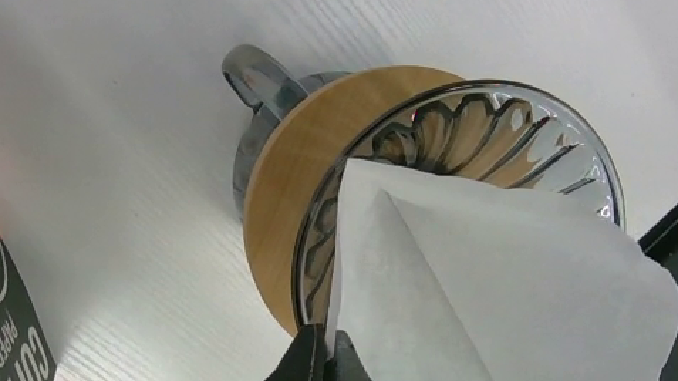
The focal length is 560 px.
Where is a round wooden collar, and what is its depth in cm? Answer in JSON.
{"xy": [302, 148], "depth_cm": 19.8}
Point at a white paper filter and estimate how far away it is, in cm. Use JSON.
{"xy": [503, 312], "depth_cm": 14.6}
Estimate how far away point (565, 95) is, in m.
0.33
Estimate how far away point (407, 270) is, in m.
0.14
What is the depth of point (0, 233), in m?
0.28
